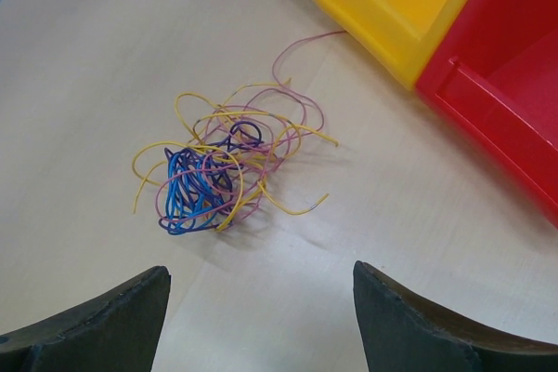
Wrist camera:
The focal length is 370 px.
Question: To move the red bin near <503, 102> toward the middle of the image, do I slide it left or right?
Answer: Left

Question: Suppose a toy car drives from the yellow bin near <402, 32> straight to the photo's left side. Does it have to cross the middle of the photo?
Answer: Yes

